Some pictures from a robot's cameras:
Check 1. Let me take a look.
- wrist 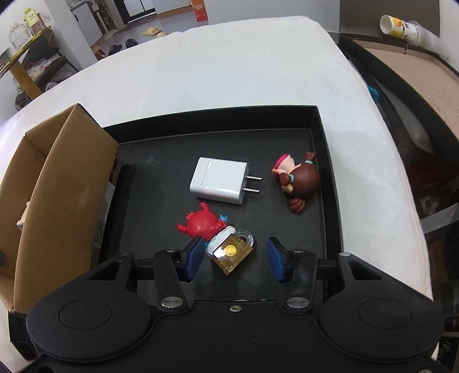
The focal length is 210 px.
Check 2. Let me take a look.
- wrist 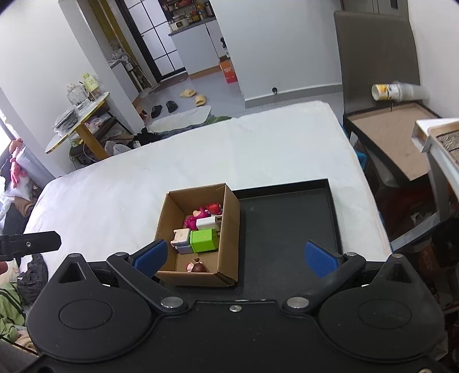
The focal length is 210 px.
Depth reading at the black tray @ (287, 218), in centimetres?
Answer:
46.4 centimetres
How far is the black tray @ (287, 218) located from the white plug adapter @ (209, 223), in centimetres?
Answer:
17.4 centimetres
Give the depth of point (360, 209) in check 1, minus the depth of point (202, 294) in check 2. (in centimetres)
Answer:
-24.2 centimetres
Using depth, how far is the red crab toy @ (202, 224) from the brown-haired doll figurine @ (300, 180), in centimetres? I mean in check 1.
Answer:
8.5 centimetres
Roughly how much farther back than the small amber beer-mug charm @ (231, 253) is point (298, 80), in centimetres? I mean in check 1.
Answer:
13.5 centimetres
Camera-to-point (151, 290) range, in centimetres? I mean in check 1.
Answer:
15.9 centimetres
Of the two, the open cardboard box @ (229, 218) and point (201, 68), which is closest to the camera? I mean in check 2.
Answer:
The open cardboard box @ (229, 218)
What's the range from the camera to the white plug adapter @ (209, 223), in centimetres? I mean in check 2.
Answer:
46.4 centimetres
